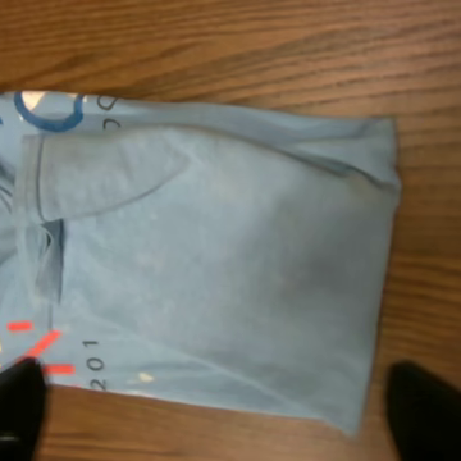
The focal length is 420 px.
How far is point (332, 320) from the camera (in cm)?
25.4
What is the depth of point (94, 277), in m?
0.284
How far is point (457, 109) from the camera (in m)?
0.213
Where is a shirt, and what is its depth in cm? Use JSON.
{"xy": [219, 231], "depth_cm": 26.1}
